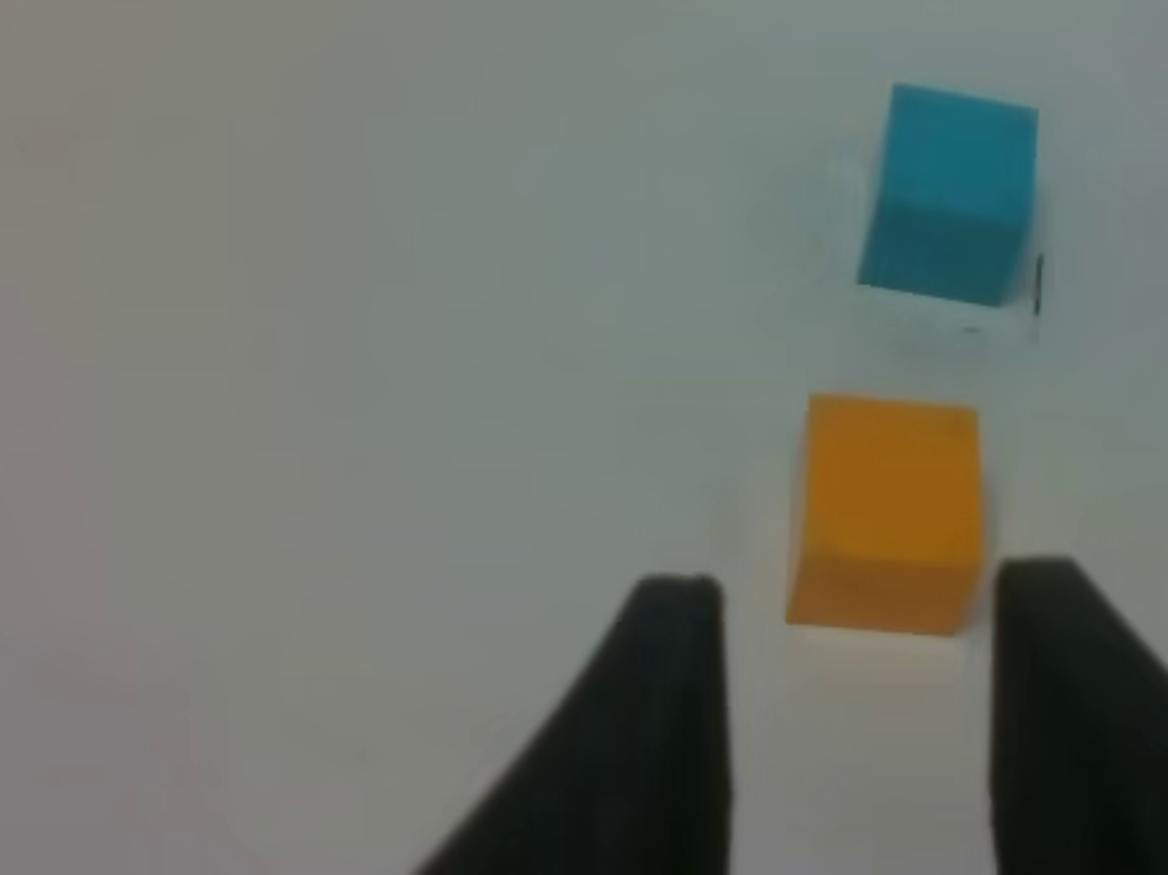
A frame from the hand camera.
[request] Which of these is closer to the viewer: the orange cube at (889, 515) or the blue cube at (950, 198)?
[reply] The orange cube.
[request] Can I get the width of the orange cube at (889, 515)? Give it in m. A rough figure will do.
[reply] 0.04 meters.
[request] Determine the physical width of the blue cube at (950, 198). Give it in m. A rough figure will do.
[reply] 0.04 meters.
